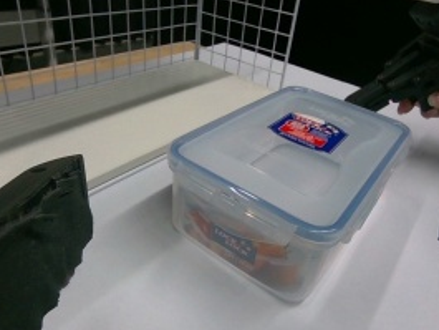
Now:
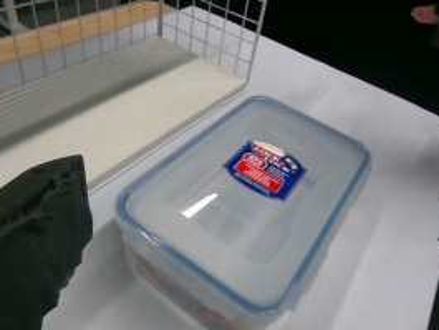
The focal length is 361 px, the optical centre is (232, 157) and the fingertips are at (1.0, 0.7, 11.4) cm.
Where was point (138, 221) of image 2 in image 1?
[191, 160]
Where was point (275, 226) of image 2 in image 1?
[324, 170]
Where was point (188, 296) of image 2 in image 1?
[238, 236]
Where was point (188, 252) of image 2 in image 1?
[241, 184]
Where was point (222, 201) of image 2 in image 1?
[270, 150]
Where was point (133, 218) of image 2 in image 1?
[186, 158]
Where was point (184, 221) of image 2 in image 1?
[235, 162]
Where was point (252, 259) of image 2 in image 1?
[304, 193]
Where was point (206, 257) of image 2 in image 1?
[259, 188]
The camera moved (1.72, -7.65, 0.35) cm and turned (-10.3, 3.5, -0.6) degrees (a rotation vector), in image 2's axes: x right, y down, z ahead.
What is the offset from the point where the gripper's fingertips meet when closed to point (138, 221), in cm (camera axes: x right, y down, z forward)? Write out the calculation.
Match in image 1: (191, 160)
Lens distortion: small
Without the rotation = (191, 160) rotated by (10.3, -3.5, 0.6) degrees = (168, 94)
Disparity in y = 94 - 221 = -127 px
Pixels from centre = 94 - 157 = -63 px
Depth = (focal length × move down - pixels from centre × move ahead) / disparity = (361 × (-7.65) - (-63) × 0.35) / (-127) = (-2761.65 - (-22.05)) / (-127) = -2739.6 / (-127) = 21.6 cm
Right of the camera = (x - centre x) × depth / focal length = (138 - 232) × 21.6 / 361 = -5.6 cm
Down from the camera = (y - centre y) × depth / focal length = (221 - 157) × 21.6 / 361 = 3.8 cm
From the fingertips = (right, down, depth) - fingertips = (-5.6, 3.8, 21.6) - (1.0, 0.7, 11.4) = (-6.6, 3.1, 10.2) cm
Would the fingertips close on that exact spot? no
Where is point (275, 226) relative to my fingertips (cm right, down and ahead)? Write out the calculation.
Match in image 1: (324, 170)
Lens distortion: small
Without the rotation = (324, 170) rotated by (10.3, -3.5, 0.6) degrees = (302, 106)
Disparity in y = 106 - 226 = -120 px
Pixels from centre = 106 - 157 = -51 px
Depth = (focal length × move down - pixels from centre × move ahead) / disparity = (361 × (-7.65) - (-51) × 0.35) / (-120) = (-2761.65 - (-17.85)) / (-120) = -2743.8 / (-120) = 22.9 cm
Right of the camera = (x - centre x) × depth / focal length = (275 - 232) × 22.9 / 361 = 2.7 cm
Down from the camera = (y - centre y) × depth / focal length = (226 - 157) × 22.9 / 361 = 4.4 cm
From the fingertips = (right, down, depth) - fingertips = (2.7, 4.4, 22.9) - (1.0, 0.7, 11.4) = (1.7, 3.7, 11.5) cm
Would the fingertips close on that exact spot? no
